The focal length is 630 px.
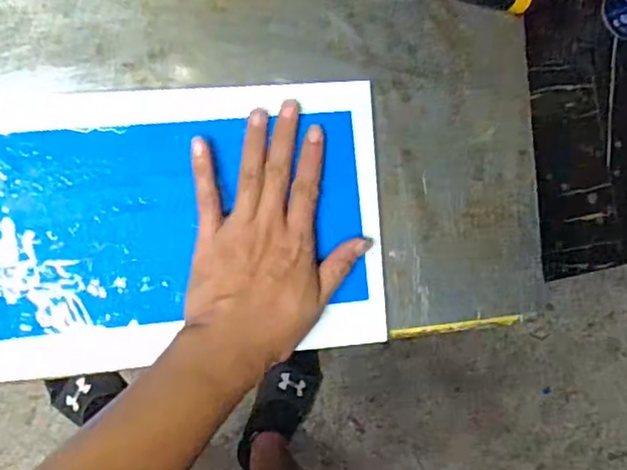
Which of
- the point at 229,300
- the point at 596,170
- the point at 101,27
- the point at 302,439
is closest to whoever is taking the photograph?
the point at 229,300

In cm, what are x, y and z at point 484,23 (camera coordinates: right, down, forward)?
(13.4, -16.6, 48.8)

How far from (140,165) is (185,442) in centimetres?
20.8

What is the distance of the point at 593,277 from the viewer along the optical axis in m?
1.300

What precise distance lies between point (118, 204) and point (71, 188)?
3.5 centimetres

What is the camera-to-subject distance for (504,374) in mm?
1299

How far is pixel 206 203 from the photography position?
44.4 centimetres

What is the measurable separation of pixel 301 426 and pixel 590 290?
2.182 feet

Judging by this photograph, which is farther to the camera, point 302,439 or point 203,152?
point 302,439

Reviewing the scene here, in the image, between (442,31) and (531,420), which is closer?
(442,31)

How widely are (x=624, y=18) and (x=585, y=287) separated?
0.767 metres

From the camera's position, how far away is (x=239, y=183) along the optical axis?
454 mm

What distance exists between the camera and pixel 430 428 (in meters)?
1.287

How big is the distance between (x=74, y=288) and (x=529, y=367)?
108.7cm

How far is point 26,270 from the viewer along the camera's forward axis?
45.9 cm

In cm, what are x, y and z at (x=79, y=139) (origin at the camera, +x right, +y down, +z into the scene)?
(-16.8, -6.9, 45.6)

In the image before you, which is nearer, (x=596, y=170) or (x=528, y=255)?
(x=528, y=255)

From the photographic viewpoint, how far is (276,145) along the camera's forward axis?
1.513ft

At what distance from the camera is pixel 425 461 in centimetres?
128.9

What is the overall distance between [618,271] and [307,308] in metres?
1.103

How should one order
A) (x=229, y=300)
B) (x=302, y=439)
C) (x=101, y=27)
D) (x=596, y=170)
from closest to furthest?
(x=229, y=300)
(x=101, y=27)
(x=596, y=170)
(x=302, y=439)

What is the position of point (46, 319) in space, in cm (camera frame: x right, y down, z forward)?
(-19.5, 6.2, 46.4)

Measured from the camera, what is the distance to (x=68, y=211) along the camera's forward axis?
46.0 centimetres
